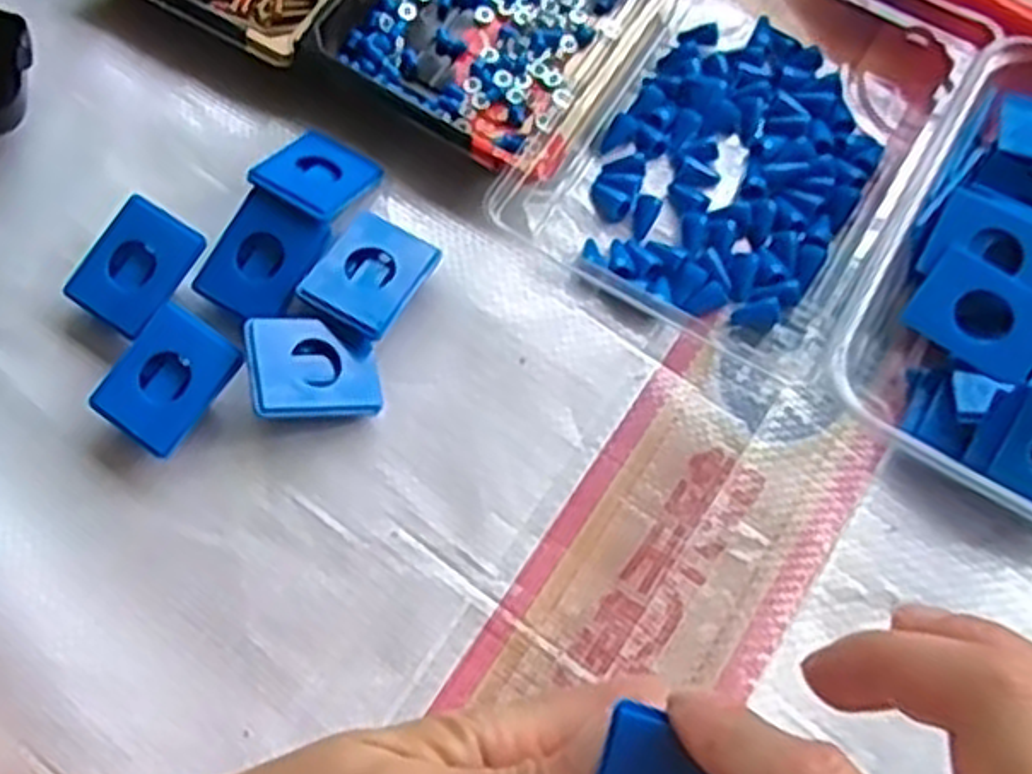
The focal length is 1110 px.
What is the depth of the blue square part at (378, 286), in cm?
39.1
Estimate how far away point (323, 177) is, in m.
0.402
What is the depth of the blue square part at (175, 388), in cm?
37.8
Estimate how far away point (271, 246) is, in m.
0.391
